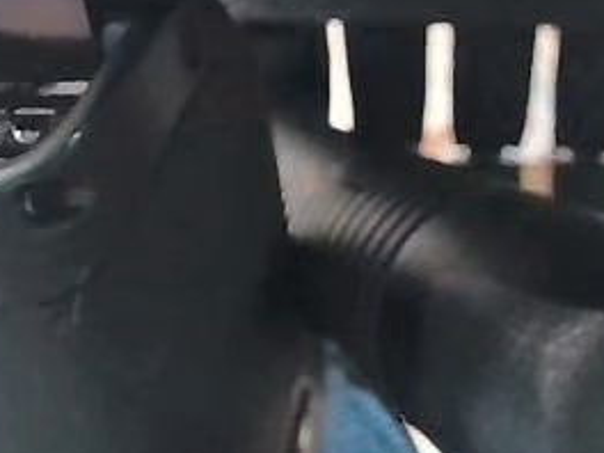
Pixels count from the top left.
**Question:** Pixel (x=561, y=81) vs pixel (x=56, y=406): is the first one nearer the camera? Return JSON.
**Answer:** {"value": false}

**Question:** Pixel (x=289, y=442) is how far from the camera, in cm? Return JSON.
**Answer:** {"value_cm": 8.8}

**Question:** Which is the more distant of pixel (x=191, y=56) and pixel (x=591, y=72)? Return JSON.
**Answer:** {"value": "pixel (x=591, y=72)"}

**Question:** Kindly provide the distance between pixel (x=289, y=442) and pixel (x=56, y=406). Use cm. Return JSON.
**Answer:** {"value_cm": 3.2}

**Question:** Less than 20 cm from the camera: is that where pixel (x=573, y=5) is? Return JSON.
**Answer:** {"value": true}

